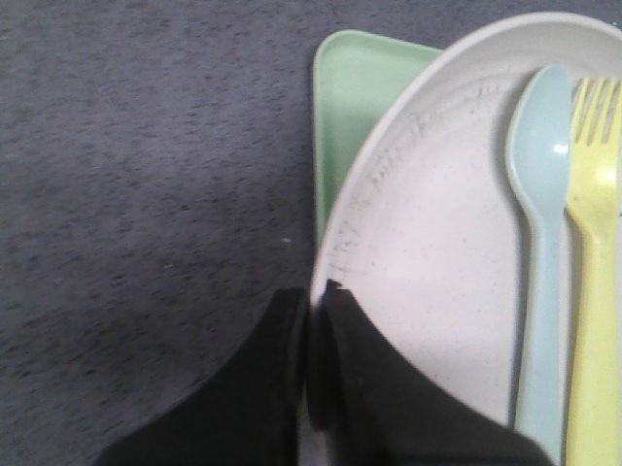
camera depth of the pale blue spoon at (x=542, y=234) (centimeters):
18.4
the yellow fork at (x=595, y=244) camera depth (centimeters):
19.0
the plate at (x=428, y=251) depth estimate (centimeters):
16.6
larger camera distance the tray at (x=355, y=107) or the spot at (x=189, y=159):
tray at (x=355, y=107)
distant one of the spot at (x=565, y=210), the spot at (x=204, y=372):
spot at (x=204, y=372)
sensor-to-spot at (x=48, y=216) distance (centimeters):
23.3
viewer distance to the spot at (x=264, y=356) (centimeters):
8.5
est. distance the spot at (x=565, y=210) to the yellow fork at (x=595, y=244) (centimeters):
1.7
